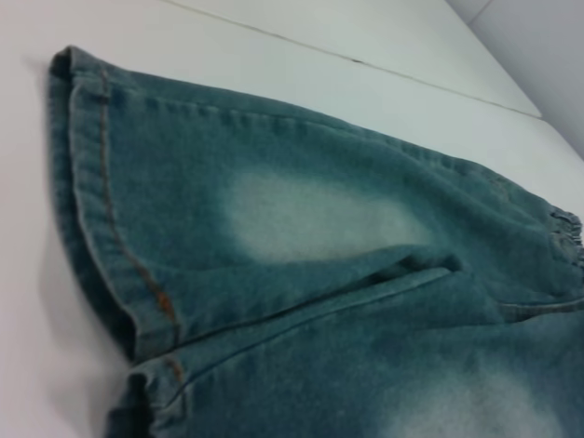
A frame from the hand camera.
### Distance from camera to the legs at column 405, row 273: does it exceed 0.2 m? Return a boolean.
True

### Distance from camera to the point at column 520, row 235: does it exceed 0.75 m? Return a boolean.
False

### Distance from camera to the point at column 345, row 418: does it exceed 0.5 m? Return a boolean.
False

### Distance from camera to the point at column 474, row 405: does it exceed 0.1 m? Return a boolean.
True

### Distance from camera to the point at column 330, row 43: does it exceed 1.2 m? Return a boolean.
False

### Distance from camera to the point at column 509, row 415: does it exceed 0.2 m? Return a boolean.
True

